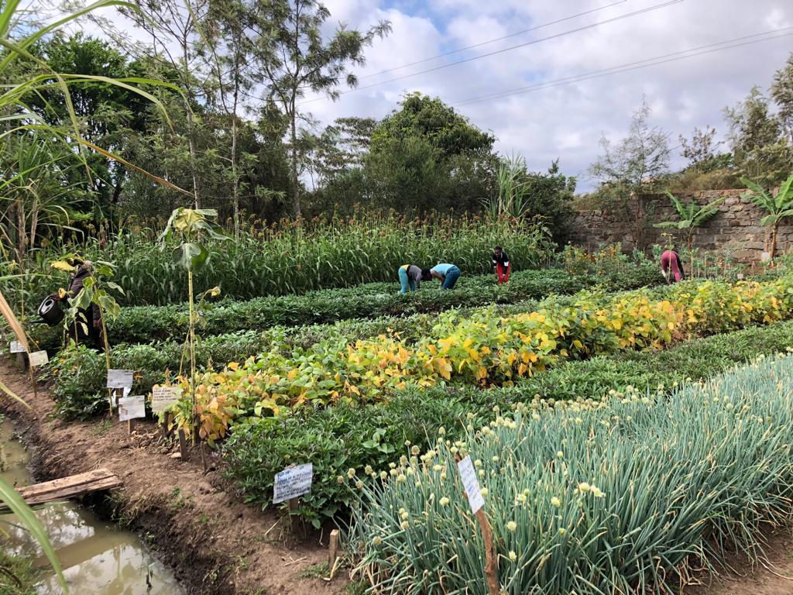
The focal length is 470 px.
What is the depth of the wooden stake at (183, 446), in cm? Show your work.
Edge pixels: (181, 428), (185, 460)
Physical span ~ 20.8 cm
Span in the image = sqrt((185 - 181)**2 + (460 - 428)**2) = 32 px
Depth = focal length * physical span / span in the image = 470 * 20.8 / 32 = 305.5 cm
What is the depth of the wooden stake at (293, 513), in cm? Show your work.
Edge pixels: (293, 498), (294, 533)
Physical span ~ 16.5 cm
Span in the image = sqrt((294 - 293)**2 + (533 - 498)**2) = 35 px
Depth = focal length * physical span / span in the image = 470 * 16.5 / 35 = 221.6 cm
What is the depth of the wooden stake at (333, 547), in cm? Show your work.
Edge pixels: (334, 528), (332, 565)
Physical span ~ 15.2 cm
Span in the image = sqrt((334 - 332)**2 + (565 - 528)**2) = 37 px
Depth = focal length * physical span / span in the image = 470 * 15.2 / 37 = 193.1 cm
